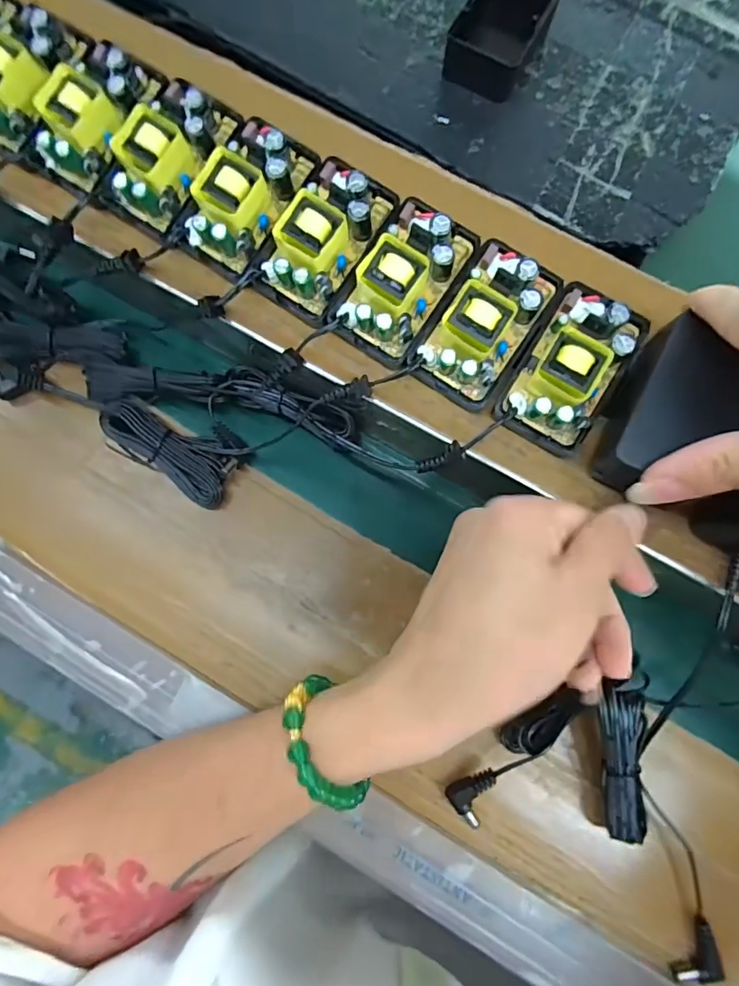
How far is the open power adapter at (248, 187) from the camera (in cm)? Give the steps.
Edges: (282, 132), (198, 254)
Real span ≈ 7.0 cm
Span in the image = sqrt((282 - 198)^2 + (254 - 132)^2) = 148 px
Focal length ≈ 500 px
Depth = focal length * real span / span in the image = 500 * 7.0 / 148 = 23.6 cm
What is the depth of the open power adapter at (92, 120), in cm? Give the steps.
Edges: (123, 52), (46, 170)
Real span ≈ 6.9 cm
Span in the image = sqrt((123 - 46)^2 + (170 - 52)^2) = 141 px
Depth = focal length * real span / span in the image = 500 * 6.9 / 141 = 24.5 cm
